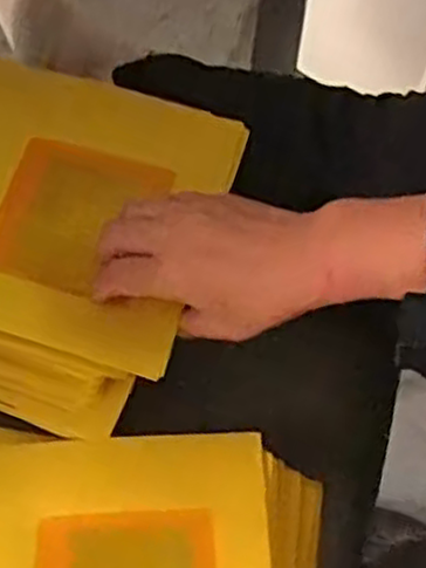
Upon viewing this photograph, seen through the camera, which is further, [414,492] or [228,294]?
[414,492]

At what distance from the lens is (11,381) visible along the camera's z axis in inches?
20.41

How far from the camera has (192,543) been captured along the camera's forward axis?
478 mm

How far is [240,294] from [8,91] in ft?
0.798

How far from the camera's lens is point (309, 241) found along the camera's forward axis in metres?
0.443

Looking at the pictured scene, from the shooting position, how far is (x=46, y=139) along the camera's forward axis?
56.2 cm

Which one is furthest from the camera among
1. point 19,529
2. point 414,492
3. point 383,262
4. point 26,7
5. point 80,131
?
point 414,492

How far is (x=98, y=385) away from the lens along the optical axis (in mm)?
509

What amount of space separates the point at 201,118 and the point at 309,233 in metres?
0.168

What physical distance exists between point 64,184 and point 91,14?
3.350 feet

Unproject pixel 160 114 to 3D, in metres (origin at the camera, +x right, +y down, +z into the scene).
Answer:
(-0.036, -0.114, 0.585)

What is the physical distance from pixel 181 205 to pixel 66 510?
7.56 inches

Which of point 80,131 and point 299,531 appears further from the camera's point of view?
point 80,131

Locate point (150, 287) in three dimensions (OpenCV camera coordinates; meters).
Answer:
(-0.035, 0.003, 0.465)

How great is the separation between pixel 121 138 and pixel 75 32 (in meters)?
0.231

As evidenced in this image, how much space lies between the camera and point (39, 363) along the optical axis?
51.1 centimetres

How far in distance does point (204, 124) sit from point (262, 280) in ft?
0.585

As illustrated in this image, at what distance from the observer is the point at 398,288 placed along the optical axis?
0.422m

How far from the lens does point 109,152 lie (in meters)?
0.564

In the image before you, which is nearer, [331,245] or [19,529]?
[331,245]

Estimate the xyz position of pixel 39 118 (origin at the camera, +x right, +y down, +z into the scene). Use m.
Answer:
(-0.117, -0.110, 0.579)

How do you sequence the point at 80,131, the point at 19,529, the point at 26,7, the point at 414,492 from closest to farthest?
the point at 19,529, the point at 80,131, the point at 26,7, the point at 414,492

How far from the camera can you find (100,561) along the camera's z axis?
0.472m
